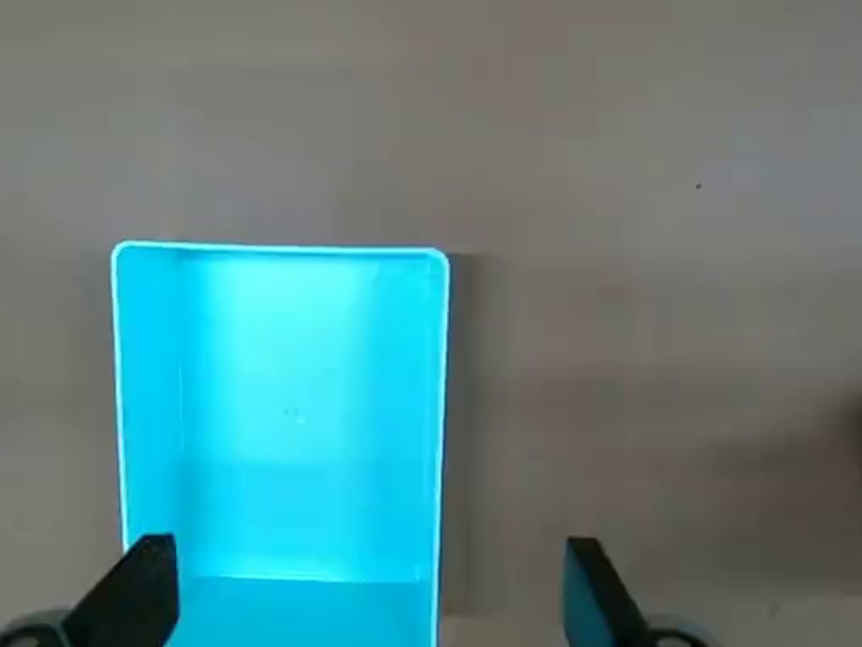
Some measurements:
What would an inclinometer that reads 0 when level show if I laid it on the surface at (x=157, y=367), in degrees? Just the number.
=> 85
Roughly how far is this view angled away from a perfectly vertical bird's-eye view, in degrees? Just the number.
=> 7
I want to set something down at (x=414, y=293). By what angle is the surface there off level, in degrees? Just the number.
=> 2
